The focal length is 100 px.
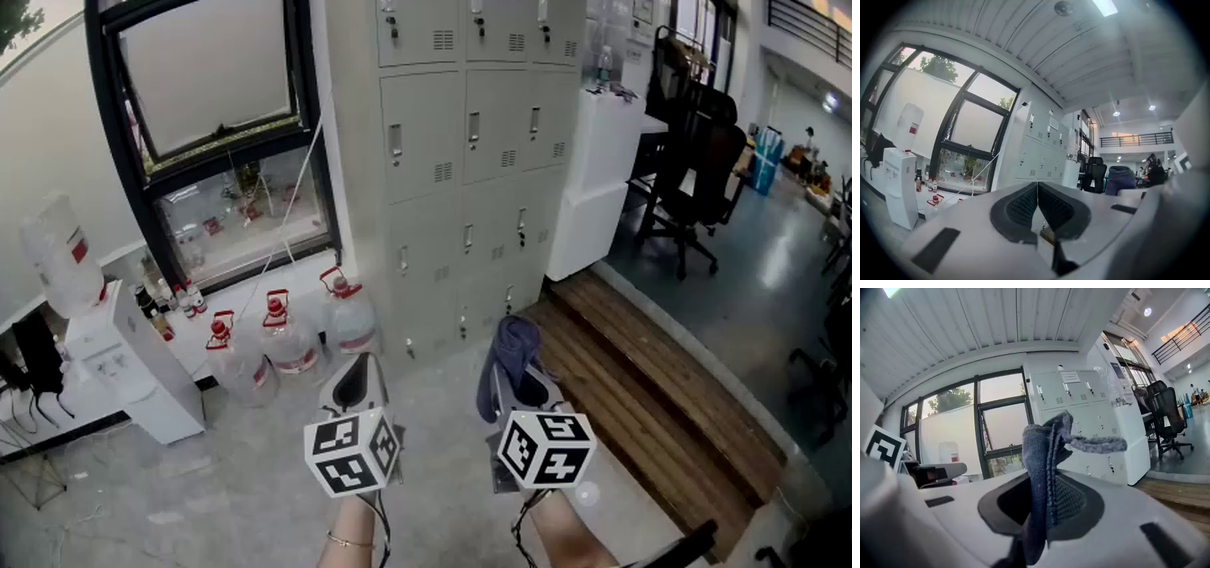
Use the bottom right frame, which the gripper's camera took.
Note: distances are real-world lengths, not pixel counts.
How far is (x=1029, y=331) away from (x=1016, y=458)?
2.141 meters

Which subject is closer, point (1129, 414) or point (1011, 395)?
point (1129, 414)

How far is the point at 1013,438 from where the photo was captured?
5.327ft

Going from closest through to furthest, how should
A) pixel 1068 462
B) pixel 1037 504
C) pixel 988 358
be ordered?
pixel 1037 504
pixel 1068 462
pixel 988 358

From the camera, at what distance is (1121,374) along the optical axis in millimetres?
1598

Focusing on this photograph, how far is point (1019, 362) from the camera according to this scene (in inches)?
62.36

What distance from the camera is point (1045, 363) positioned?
4.854 feet

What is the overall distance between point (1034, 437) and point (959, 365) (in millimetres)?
2154

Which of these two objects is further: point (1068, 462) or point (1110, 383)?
point (1110, 383)

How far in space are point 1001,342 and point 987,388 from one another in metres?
0.874

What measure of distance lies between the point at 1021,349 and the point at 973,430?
1.602 meters

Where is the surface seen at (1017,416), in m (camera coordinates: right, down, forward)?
(-0.313, -0.204, 1.663)

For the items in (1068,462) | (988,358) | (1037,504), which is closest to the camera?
(1037,504)

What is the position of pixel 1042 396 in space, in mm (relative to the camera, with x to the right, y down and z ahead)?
(66, -309, 907)

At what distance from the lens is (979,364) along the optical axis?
4.692 ft

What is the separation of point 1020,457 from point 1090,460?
1036mm

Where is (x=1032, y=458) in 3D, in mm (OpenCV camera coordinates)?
(-3, 28, 89)

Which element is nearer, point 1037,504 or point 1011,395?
point 1037,504

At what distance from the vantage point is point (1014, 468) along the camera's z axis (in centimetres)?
150.9

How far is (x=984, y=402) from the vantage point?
1558mm

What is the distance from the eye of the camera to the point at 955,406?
1.559 meters

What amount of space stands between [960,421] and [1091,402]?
6.740 ft

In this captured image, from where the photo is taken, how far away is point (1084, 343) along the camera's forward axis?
4.241 feet
